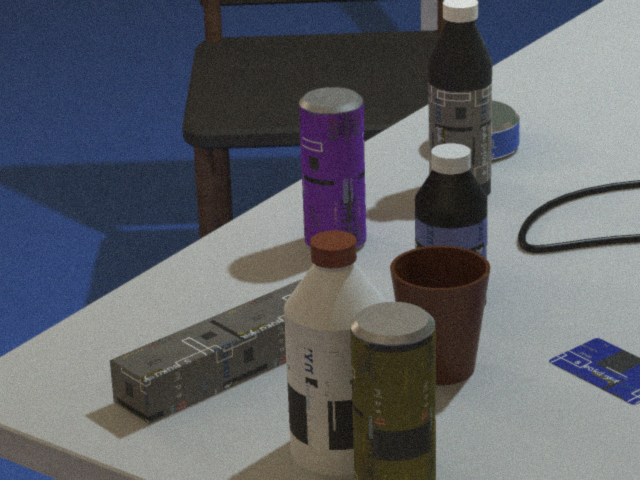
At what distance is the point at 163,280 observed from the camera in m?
1.456

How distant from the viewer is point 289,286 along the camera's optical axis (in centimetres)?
135.9

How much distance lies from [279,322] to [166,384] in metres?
0.106

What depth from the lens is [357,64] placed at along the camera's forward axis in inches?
108.49

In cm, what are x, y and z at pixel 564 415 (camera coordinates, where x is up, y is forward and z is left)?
(-12.4, 124.3, -17.3)

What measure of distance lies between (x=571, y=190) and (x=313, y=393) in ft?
1.682

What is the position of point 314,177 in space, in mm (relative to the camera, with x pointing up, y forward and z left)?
(52, 1459, 5)

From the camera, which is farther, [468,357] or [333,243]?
[468,357]

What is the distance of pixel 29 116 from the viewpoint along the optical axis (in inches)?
152.42

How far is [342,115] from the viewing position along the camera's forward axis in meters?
1.432

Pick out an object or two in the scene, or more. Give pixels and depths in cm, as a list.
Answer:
- bottle (324, 354): 114.4 cm
- cup (446, 304): 124.8 cm

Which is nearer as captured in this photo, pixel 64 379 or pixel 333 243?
pixel 333 243

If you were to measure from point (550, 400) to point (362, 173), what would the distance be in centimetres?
29.8

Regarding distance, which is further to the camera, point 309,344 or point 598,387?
point 598,387

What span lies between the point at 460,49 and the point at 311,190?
187mm

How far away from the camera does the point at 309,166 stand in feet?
4.785

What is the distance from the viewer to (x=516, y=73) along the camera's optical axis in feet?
6.142

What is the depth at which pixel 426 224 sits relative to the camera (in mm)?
1356
